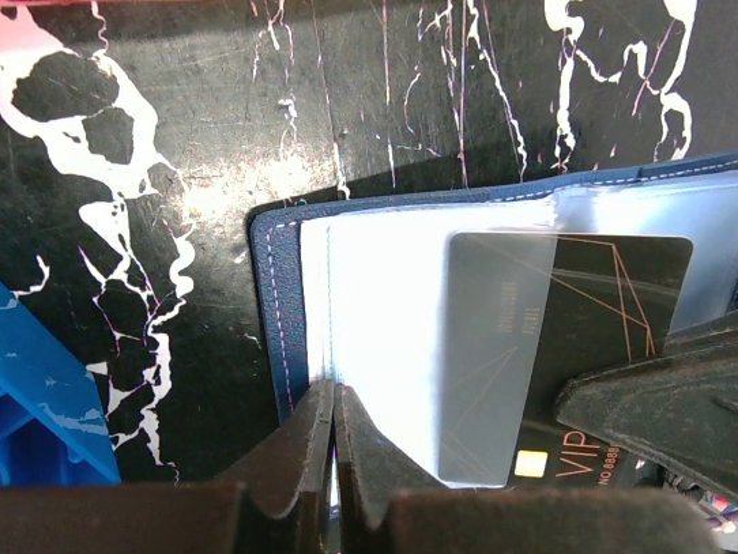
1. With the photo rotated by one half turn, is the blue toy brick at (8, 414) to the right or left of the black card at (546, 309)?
Right.
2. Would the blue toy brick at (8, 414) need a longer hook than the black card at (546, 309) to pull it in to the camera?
No.
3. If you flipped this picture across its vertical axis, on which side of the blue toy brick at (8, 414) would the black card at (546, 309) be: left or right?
Left.
